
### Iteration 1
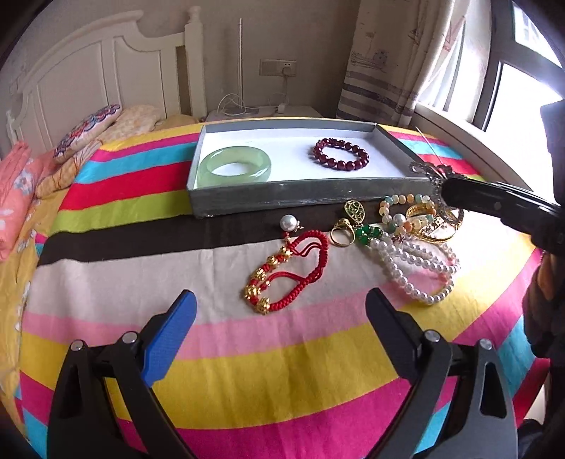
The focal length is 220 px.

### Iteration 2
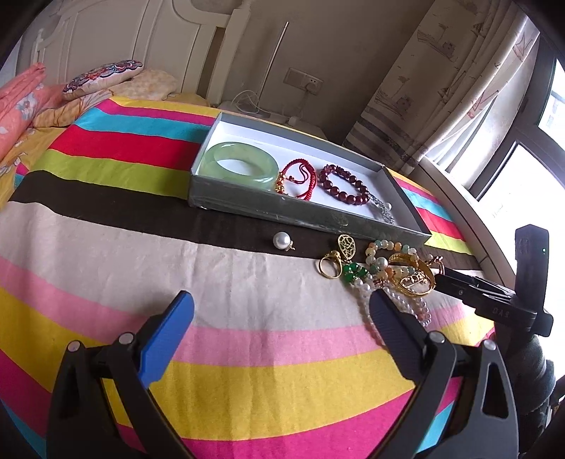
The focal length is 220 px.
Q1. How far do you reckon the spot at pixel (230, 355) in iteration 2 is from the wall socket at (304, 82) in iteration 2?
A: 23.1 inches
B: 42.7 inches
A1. B

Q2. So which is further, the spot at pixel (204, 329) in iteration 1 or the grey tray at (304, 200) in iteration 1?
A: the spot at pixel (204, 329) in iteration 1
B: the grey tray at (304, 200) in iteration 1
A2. B

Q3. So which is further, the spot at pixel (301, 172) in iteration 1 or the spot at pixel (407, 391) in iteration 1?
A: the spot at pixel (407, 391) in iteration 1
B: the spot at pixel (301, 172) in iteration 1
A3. B

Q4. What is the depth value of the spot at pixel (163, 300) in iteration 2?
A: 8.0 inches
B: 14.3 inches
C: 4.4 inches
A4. C

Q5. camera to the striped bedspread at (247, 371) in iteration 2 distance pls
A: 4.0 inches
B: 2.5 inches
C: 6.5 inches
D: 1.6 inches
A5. A

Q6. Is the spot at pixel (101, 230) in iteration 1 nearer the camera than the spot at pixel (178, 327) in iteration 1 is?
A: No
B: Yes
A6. A

